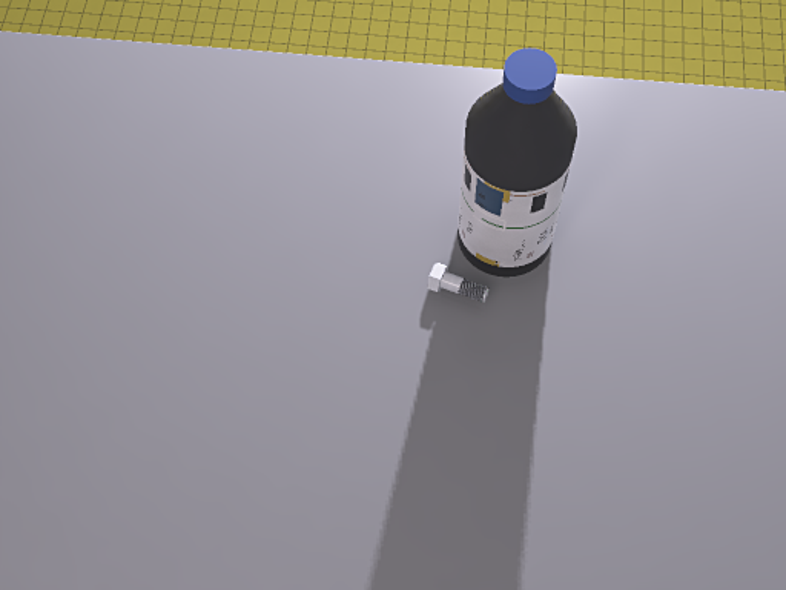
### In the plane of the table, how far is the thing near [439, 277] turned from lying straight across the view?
23 degrees

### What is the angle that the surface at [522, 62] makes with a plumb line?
90 degrees

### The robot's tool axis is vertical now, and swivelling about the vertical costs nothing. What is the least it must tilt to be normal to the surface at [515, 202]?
90 degrees

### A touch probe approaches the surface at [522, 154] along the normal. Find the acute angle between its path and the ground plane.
30 degrees

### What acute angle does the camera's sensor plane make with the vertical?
63 degrees

